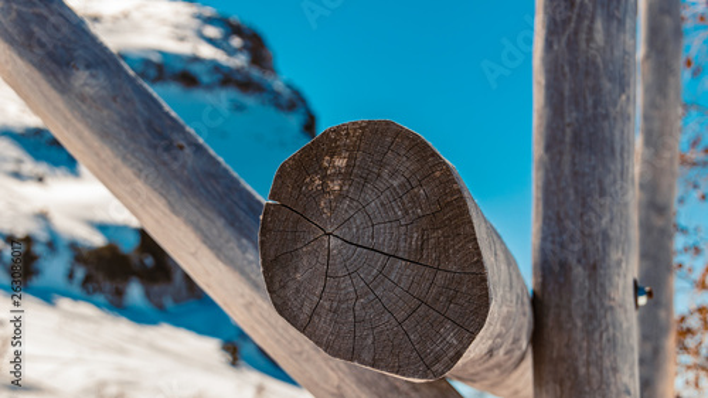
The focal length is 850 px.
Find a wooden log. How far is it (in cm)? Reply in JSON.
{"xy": [394, 262], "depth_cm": 63.5}
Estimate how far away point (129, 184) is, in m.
0.742
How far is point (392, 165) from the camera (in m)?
0.634
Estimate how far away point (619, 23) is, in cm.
79.2
